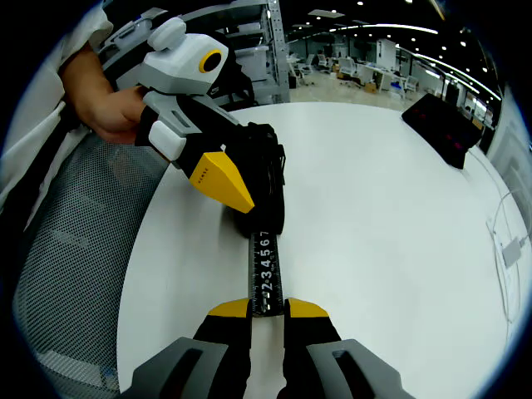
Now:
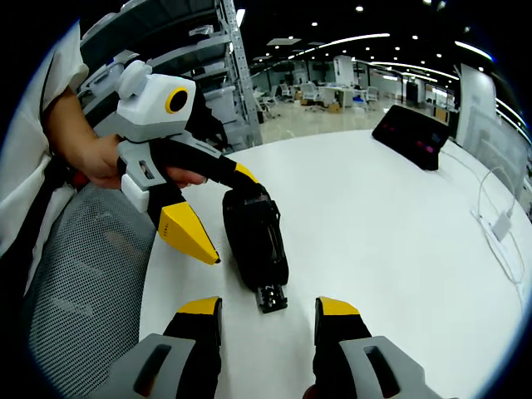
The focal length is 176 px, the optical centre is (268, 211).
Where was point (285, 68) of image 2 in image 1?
[325, 39]
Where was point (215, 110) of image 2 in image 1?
[245, 67]
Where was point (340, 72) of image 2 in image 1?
[382, 55]
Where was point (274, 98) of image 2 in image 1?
[310, 66]
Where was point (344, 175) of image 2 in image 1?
[366, 145]
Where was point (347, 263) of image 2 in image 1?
[350, 229]
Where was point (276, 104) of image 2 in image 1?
[311, 72]
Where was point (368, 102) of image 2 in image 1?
[406, 91]
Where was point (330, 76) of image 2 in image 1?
[371, 57]
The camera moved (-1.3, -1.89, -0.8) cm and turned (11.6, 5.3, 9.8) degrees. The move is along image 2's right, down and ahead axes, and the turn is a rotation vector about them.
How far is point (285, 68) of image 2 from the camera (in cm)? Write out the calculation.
Same point in image 1: (325, 39)
Lens distortion: too large to triangulate
Depth: about 406.5 cm
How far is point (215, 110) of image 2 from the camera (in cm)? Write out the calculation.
Same point in image 1: (245, 67)
Lens distortion: too large to triangulate
Depth: about 89.5 cm
